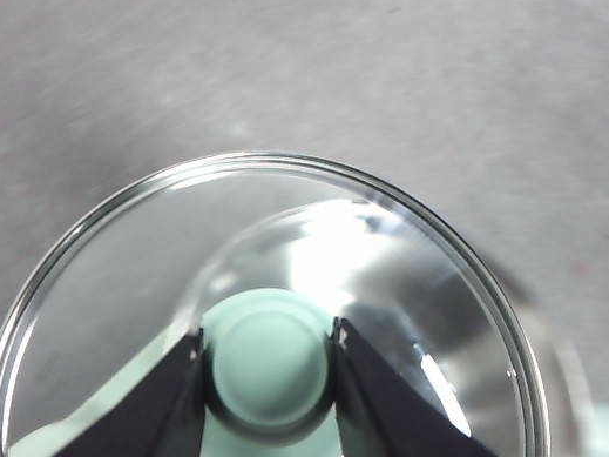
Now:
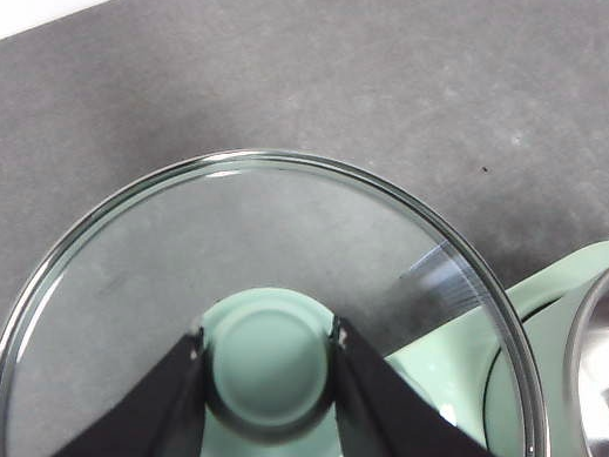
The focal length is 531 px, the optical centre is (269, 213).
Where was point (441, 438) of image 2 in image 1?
on the gripper
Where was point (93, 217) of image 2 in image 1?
moved
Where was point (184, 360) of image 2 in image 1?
on the gripper
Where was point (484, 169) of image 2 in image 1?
hidden
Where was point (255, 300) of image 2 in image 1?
moved
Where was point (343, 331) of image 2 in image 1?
on the gripper
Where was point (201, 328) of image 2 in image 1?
on the gripper
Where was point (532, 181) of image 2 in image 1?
hidden
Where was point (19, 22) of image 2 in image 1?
out of view
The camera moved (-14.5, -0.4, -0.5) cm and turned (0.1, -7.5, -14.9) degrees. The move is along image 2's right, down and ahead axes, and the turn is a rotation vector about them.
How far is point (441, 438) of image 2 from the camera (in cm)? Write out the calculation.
Same point in image 1: it moves with the camera, so can't triangulate
Estimated depth ≈ 7.5 cm
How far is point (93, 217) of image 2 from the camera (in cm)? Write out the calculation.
Same point in image 1: it moved, so can't triangulate
Estimated depth ≈ 16.0 cm
